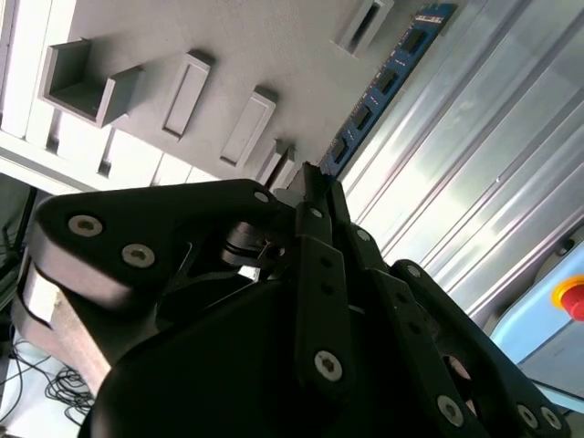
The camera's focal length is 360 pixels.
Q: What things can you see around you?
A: Black gripper, grey plate with slots and holders, blue circuit board stick, grooved metal table, red button, black cables
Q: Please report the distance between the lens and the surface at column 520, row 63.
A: 240 mm
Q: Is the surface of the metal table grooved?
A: Yes
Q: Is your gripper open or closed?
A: Closed or nearly closed
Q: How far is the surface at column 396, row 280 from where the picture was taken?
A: 104 mm
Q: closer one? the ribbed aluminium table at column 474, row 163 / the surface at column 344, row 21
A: the surface at column 344, row 21
